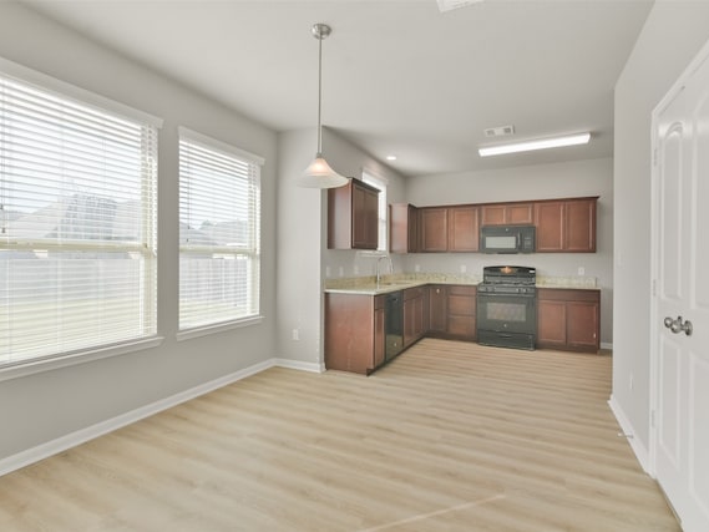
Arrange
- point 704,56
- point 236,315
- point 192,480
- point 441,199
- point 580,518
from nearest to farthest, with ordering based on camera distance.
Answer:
point 704,56 → point 580,518 → point 192,480 → point 236,315 → point 441,199

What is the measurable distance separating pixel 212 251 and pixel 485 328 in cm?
408

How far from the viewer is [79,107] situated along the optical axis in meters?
2.63

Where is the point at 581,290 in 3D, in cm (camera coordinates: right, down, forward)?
(315, 35, 527)

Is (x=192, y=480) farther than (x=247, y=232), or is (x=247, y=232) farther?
(x=247, y=232)

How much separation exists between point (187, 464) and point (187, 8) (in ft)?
9.19

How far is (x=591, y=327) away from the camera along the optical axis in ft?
17.1

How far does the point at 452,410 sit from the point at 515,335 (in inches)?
111

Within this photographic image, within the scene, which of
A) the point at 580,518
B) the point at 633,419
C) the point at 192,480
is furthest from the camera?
the point at 633,419

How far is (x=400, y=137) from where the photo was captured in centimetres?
475

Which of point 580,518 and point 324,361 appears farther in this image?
point 324,361

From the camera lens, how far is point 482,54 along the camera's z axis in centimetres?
280

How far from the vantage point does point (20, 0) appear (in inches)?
89.1

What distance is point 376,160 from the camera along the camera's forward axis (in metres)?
5.81

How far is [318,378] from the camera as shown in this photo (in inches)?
162

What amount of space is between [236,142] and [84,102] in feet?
4.91

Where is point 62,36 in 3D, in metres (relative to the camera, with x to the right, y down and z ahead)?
(-1.93, -1.52, 2.53)

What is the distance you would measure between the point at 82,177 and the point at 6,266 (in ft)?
2.44

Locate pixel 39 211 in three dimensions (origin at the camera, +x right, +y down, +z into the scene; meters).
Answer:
(-2.00, -0.35, 2.42)

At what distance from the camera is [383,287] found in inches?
199

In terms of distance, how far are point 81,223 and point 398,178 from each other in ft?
16.5

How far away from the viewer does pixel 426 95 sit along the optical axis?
3533 mm
